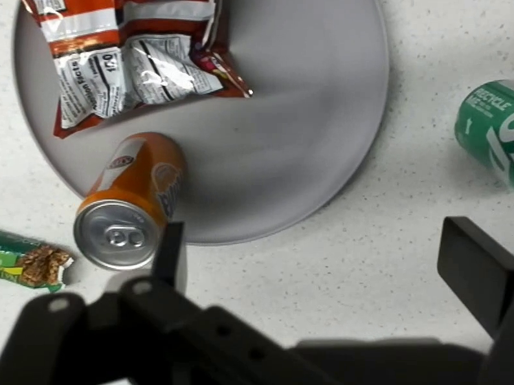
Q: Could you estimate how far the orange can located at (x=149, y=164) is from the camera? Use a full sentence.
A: The orange can located at (x=149, y=164) sits 31.7cm from the camera.
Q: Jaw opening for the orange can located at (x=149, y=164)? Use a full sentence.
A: The span of the orange can located at (x=149, y=164) from edge to edge is 5.2cm.
